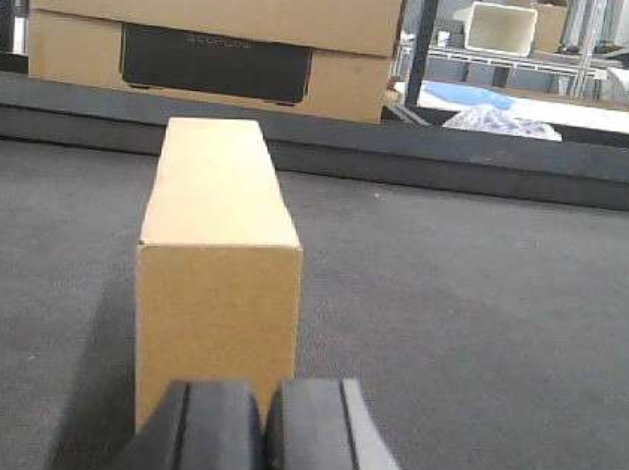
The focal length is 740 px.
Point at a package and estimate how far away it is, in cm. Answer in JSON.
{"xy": [218, 273], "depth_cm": 27.6}
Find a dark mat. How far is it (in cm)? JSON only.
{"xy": [537, 340], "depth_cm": 58.2}
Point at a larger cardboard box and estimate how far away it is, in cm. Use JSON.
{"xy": [223, 12], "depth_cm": 94.0}
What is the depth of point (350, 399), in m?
0.108
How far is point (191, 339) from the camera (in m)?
0.304
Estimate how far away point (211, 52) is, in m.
0.961
